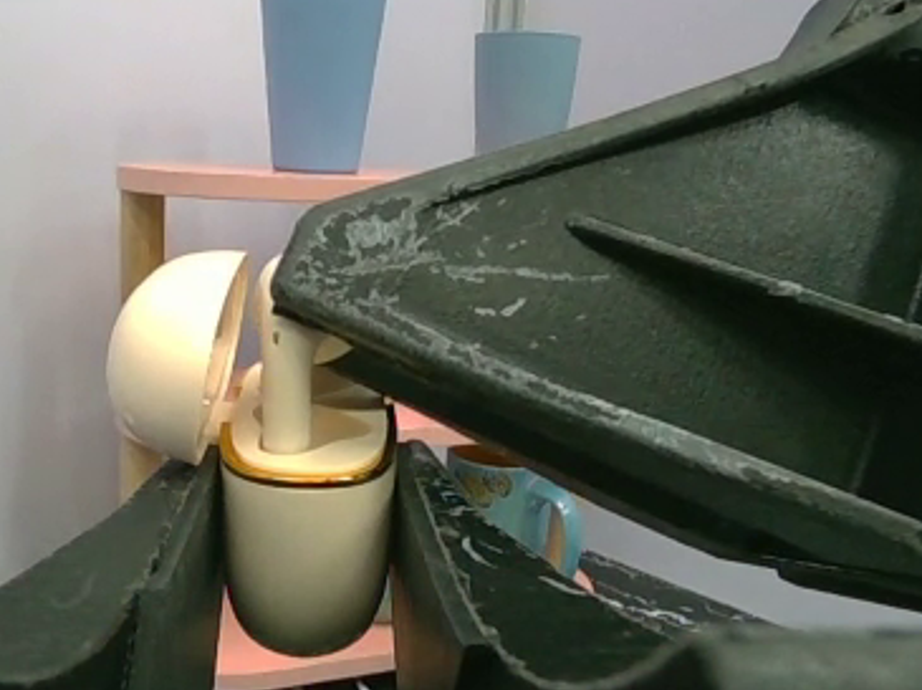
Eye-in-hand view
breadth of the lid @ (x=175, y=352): 16mm
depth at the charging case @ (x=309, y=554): 116mm
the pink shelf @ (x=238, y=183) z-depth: 610mm
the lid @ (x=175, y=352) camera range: 122mm
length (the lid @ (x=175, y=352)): 28mm
